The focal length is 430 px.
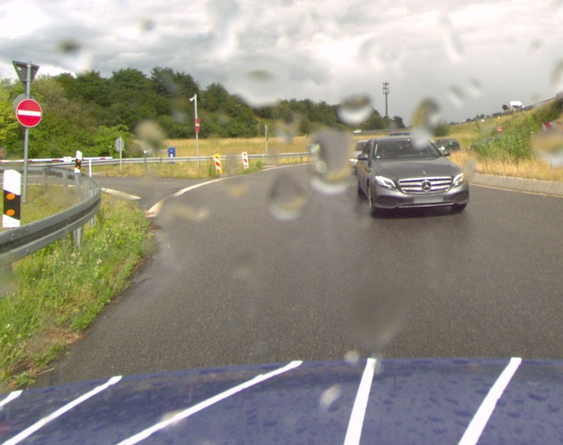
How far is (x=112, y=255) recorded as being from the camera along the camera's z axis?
6.43 m

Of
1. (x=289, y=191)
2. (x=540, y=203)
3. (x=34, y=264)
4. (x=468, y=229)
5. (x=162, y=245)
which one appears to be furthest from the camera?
(x=289, y=191)

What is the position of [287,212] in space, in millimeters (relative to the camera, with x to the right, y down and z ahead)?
(247, -242, 9671)

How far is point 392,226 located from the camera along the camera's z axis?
7581mm

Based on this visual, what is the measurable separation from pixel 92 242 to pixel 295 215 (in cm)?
359

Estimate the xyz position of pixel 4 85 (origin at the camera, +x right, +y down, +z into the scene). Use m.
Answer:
(-20.11, -10.58, 35.98)

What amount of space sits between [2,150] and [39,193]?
26.5m

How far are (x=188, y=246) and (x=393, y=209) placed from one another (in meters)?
3.45

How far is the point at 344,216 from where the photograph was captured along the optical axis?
28.7 ft

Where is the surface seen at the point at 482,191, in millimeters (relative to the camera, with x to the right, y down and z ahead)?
(5495, -762, 10750)

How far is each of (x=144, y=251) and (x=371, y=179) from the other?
3.90 meters

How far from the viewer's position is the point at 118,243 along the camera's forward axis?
299 inches

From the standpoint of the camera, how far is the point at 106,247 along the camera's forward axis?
21.6ft

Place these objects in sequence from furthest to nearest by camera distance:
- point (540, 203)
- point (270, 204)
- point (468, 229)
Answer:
point (270, 204) > point (540, 203) > point (468, 229)

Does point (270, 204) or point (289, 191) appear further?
point (289, 191)

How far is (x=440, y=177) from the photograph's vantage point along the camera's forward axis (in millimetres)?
7249

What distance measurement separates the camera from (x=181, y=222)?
31.4 feet

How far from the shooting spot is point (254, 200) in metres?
11.8

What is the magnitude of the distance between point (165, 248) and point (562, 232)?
6324 millimetres

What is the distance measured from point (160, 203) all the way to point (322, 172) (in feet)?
31.1

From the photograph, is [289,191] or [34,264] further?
[289,191]

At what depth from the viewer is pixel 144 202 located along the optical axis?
12.7 metres

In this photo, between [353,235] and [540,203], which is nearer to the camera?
[353,235]
